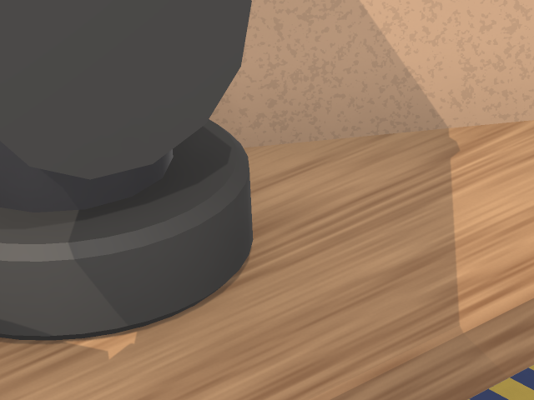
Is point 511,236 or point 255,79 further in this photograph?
point 255,79

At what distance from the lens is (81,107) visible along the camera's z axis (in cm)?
56.0

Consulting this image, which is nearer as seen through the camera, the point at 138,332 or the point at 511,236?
the point at 138,332

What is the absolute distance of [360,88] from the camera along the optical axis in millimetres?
711

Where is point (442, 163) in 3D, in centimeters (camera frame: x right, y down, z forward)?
(6.7, -1.4, 69.4)

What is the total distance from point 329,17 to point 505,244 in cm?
12.1

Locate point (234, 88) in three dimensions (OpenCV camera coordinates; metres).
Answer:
(-0.013, -0.043, 0.704)

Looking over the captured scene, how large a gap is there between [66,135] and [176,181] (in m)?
0.059

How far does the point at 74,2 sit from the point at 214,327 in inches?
4.61

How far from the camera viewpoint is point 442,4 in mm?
700

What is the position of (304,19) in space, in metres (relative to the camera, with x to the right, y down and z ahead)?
(0.014, -0.069, 0.695)

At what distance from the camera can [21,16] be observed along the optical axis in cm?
53.8

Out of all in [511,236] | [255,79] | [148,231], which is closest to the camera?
[148,231]

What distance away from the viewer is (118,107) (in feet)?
1.856

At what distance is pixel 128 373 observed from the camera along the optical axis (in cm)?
56.7

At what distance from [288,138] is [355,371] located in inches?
6.80

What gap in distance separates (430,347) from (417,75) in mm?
166

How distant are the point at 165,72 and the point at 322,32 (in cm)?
14.2

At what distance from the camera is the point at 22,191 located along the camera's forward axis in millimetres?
590

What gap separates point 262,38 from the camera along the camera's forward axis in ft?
2.284

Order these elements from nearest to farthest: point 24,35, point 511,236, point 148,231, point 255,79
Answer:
point 24,35 → point 148,231 → point 511,236 → point 255,79

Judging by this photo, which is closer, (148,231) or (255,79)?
(148,231)

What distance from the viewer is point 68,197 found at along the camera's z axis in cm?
59.0
